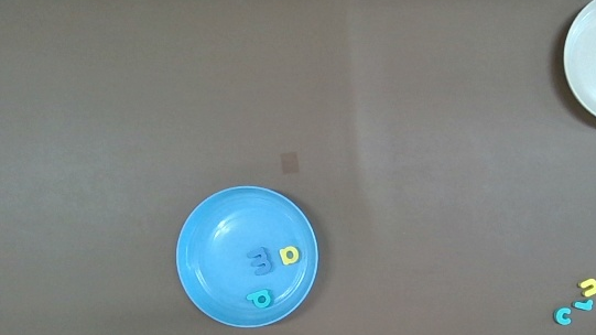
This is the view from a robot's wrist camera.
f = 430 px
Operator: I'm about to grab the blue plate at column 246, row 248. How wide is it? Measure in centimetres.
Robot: Around 19.7 centimetres, I'd say.
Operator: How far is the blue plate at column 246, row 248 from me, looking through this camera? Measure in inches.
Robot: The blue plate at column 246, row 248 sits about 24.3 inches away.
